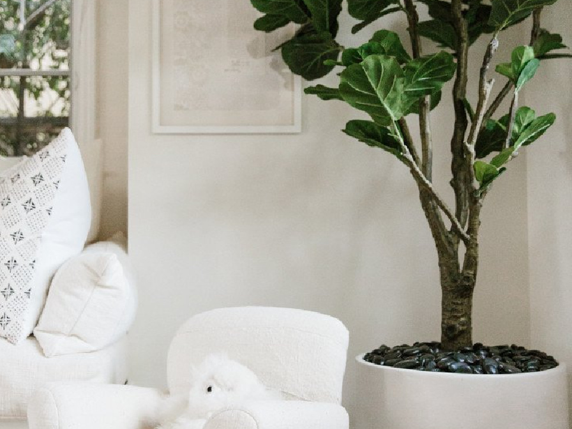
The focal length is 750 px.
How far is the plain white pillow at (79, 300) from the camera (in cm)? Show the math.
Endpoints: (90, 244), (90, 352)
Actual size ~ 26.8 cm
Apparent size = 352 - 244 = 108 px
Distance = focal length * actual size / apparent size = 750 * 26.8 / 108 = 186.1 cm
